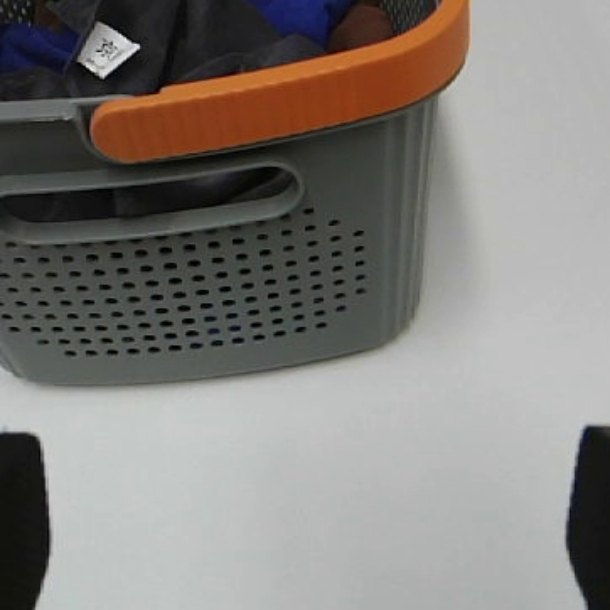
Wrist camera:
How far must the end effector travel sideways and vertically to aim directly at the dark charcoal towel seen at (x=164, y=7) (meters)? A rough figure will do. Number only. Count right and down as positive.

-0.07, -0.04

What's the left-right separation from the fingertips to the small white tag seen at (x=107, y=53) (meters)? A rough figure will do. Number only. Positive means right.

-0.10

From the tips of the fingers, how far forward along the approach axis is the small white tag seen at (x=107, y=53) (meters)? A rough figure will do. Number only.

0.35

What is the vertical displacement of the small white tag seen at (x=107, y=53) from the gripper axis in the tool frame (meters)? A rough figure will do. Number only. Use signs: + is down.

-0.02

